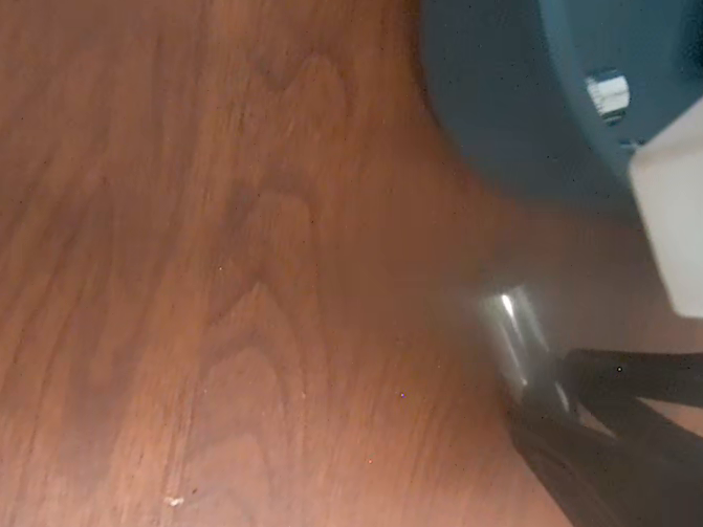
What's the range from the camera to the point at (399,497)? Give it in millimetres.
200
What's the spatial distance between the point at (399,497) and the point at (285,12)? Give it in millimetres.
127
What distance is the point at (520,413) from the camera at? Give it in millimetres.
212
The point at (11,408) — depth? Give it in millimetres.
158
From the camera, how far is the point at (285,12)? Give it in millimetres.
186
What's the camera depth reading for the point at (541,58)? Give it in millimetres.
144
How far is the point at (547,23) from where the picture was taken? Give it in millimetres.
140
